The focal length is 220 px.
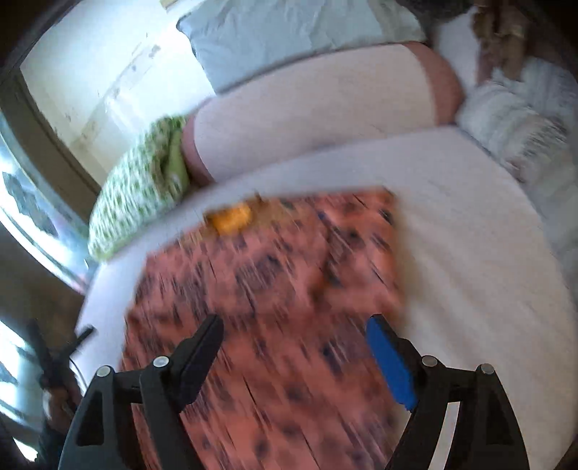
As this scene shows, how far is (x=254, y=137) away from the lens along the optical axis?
50.3 centimetres

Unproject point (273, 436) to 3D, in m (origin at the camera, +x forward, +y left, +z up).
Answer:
(0.160, 0.017, -0.173)

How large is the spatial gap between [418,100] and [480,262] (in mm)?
405

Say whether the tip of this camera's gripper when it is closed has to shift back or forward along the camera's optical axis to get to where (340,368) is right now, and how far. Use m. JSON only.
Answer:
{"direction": "forward", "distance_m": 0.057}

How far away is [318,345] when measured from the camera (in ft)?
0.691

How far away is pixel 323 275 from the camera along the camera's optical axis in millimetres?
268

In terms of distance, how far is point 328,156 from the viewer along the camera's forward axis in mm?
462

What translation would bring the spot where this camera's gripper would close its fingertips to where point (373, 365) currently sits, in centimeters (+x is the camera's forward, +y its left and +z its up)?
(4.7, -7.4, -6.5)

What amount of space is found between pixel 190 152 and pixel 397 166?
0.551m

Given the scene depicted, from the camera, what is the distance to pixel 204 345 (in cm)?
8.4

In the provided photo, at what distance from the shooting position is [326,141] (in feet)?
1.566

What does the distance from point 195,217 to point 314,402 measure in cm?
48.4

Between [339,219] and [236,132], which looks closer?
[339,219]

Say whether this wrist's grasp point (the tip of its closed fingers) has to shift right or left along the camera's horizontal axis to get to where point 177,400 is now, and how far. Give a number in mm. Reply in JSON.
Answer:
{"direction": "left", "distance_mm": 40}

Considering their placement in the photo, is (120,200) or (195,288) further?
(120,200)

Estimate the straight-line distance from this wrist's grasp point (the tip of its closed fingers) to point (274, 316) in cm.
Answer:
13.1

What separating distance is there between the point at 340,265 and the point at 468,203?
22.0 centimetres

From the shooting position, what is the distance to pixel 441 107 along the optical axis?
35.2cm

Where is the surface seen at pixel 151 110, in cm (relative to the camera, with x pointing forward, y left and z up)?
(66.2, 58.7, 60.4)

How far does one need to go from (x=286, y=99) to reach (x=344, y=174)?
0.806 ft

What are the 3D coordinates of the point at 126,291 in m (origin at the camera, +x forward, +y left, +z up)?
(0.464, 0.431, -0.099)

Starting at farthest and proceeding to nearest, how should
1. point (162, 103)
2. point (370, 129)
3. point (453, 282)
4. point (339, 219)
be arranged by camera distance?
point (162, 103), point (370, 129), point (339, 219), point (453, 282)

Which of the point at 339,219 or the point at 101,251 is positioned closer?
the point at 339,219

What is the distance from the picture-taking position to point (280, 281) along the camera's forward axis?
285 millimetres

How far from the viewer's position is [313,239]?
12.18 inches

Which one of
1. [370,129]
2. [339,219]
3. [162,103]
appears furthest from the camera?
[162,103]

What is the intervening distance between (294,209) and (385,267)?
0.185 m
